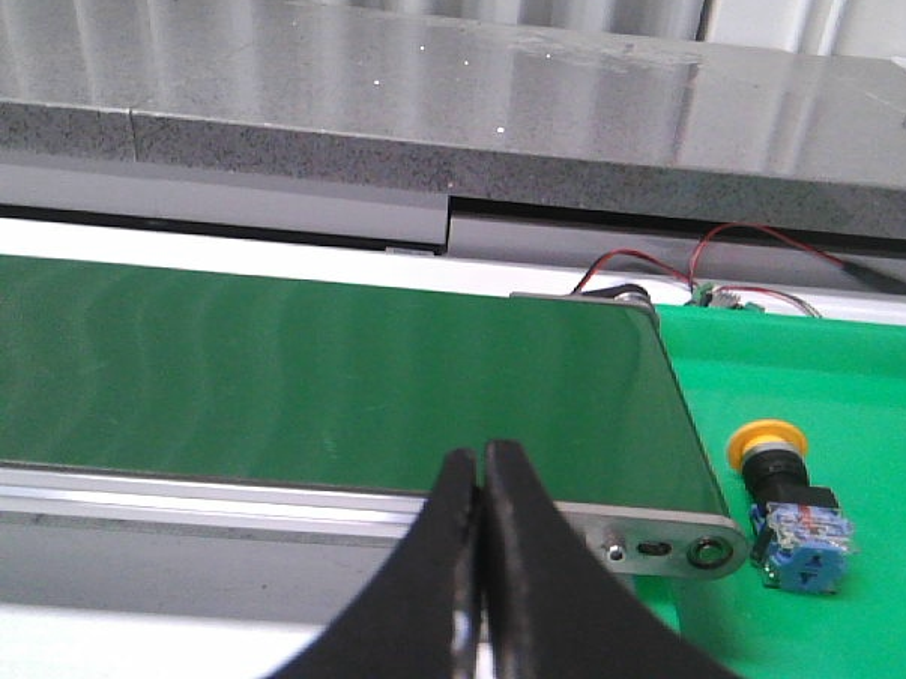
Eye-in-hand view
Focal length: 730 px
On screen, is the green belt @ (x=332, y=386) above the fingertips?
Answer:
yes
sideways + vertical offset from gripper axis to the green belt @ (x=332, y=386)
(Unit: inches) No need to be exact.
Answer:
2 left; 3 down
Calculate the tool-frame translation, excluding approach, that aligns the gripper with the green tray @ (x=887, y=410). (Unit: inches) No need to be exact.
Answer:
9 right; 5 down
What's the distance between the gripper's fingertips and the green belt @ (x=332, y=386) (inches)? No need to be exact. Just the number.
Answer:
8
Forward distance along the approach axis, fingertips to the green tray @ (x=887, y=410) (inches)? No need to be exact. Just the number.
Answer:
11
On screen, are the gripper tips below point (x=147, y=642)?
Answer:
no
